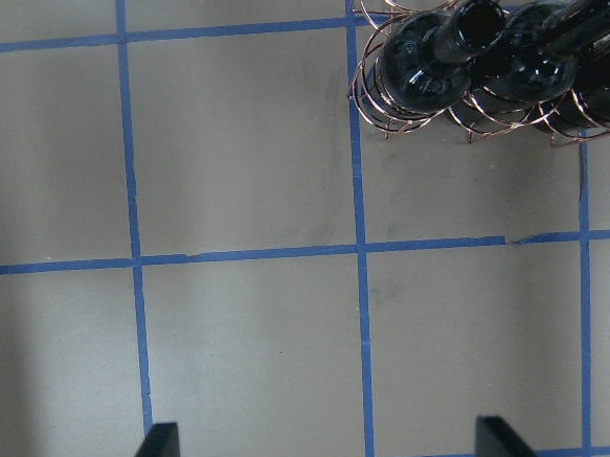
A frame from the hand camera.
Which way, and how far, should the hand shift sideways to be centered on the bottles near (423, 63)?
Should be 3.2 in right.
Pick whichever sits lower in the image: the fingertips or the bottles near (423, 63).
The fingertips are lower in the image.
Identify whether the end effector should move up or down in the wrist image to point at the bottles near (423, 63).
Looks like up.
